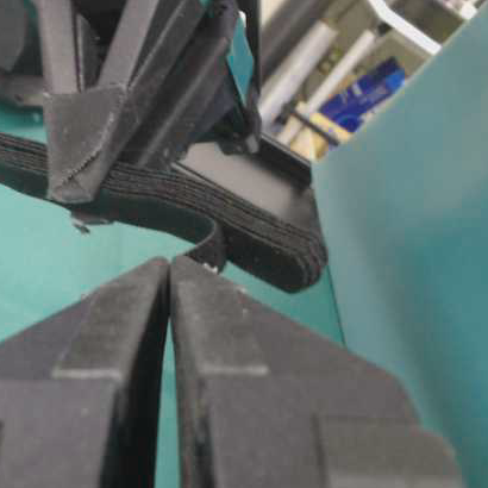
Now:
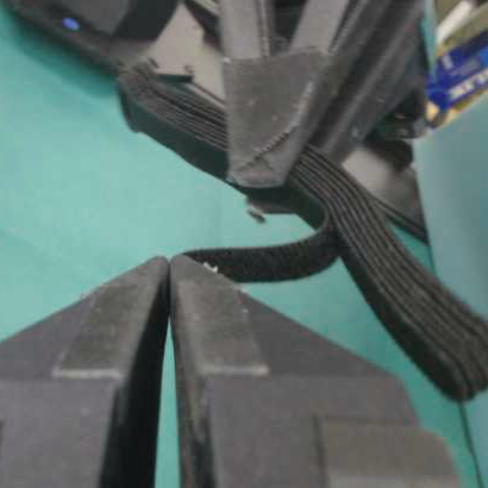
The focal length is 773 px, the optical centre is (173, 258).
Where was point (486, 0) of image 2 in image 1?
[388, 29]
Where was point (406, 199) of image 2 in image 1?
[308, 218]
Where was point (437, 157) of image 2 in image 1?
[332, 176]
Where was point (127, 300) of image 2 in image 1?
on the gripper
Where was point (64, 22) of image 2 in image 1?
out of view
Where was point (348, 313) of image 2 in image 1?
hidden
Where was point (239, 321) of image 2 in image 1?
on the gripper
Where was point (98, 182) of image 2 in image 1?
out of view
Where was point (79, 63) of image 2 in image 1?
out of view
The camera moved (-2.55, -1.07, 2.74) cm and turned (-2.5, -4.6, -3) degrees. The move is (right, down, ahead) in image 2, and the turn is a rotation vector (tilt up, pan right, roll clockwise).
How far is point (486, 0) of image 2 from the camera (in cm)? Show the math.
In image 1: (388, 29)
Lens distortion: small
With the camera's turn undone = (388, 29) rotated by (2.5, 4.6, 3) degrees = (473, -1)
Disparity in x = 473 - 486 = -13 px
Pixels from centre = 473 - 173 = 300 px
Depth = (focal length * move right - pixels from centre * move ahead) / disparity = (773 * (-2.55) - 300 * 2.74) / (-13) = (-1971.15 - 822) / (-13) = -2793.15 / (-13) = 214.9 cm
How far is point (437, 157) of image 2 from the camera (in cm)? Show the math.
In image 1: (332, 176)
Lens distortion: small
With the camera's turn undone = (332, 176) rotated by (2.5, 4.6, 3) degrees = (404, 150)
Disparity in x = 404 - 437 = -33 px
Pixels from centre = 404 - 173 = 231 px
Depth = (focal length * move right - pixels from centre * move ahead) / disparity = (773 * (-2.55) - 231 * 2.74) / (-33) = (-1971.15 - 632.94) / (-33) = -2604.09 / (-33) = 78.9 cm
